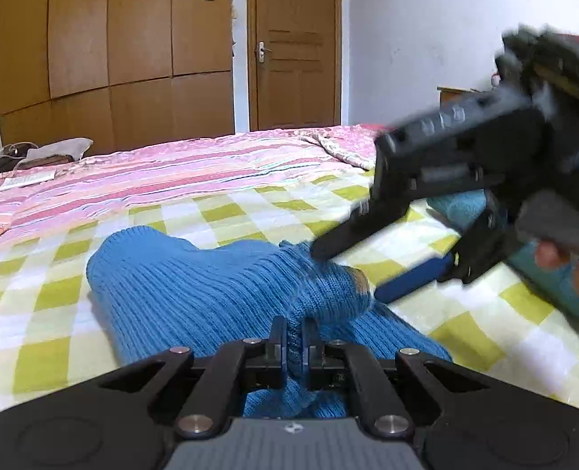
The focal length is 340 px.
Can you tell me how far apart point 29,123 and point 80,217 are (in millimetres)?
1839

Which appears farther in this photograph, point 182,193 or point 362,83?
point 362,83

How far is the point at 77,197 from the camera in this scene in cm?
63.8

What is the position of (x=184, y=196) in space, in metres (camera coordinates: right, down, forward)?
(-0.190, -0.071, 0.582)

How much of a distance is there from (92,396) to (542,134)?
0.180 meters

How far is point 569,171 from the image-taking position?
109mm

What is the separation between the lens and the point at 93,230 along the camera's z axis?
45.5 cm

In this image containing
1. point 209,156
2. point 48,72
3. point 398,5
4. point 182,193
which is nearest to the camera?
point 182,193

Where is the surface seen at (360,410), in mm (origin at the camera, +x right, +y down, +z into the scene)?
(15, 38, 64)

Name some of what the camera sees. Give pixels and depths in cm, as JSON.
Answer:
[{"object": "shiny yellow-and-white check sheet", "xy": [44, 295], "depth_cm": 29.5}]

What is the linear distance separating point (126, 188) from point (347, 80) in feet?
9.315

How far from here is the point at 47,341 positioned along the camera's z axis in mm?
231

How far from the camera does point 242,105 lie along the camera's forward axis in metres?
2.555

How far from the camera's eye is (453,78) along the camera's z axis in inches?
72.99

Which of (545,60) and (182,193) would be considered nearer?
(545,60)

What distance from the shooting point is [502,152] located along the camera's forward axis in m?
0.114

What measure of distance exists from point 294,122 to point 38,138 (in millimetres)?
2138

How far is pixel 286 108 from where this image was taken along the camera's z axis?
111.66 inches
